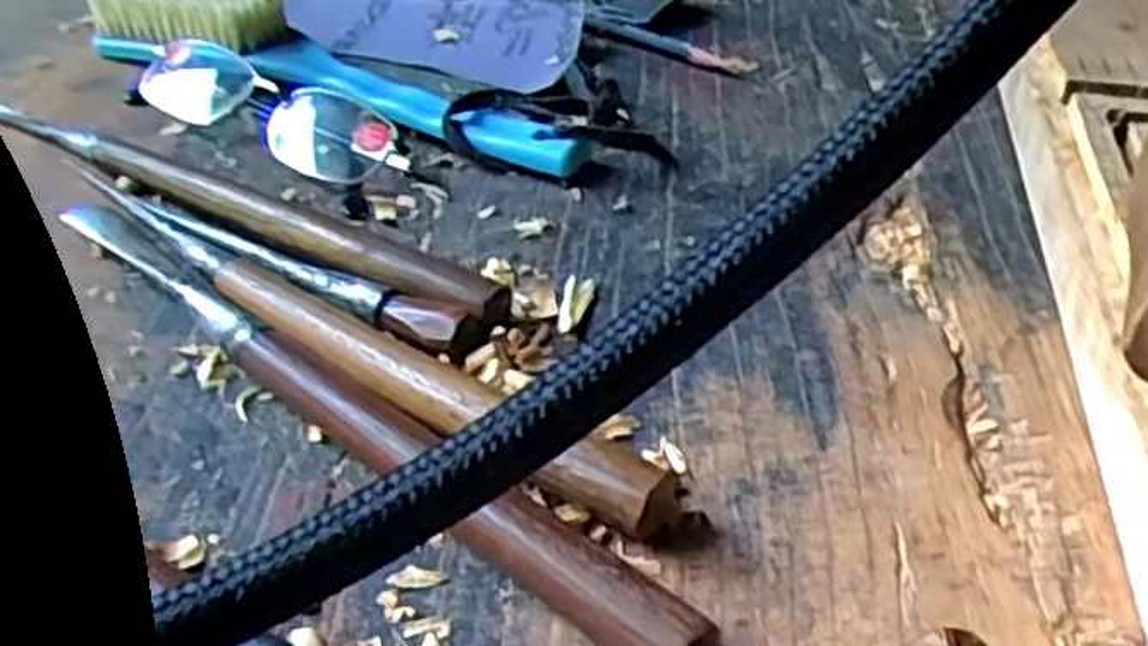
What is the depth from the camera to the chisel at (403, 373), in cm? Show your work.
Edges: (185, 251), (674, 518)
True span across the line of sight ~ 16.2 cm
Span in the image = sqrt((674 - 185)**2 + (518 - 251)**2) = 557 px
Focal length ~ 1070 px
Distance = focal length * true span / span in the image = 1070 * 16.2 / 557 = 31.1 cm
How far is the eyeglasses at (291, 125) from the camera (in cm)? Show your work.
Edges: (152, 59), (383, 161)
True span across the line of sight ~ 9.9 cm
Span in the image = sqrt((383 - 152)**2 + (161 - 59)**2) = 253 px
Distance = focal length * true span / span in the image = 1070 * 9.9 / 253 = 41.9 cm
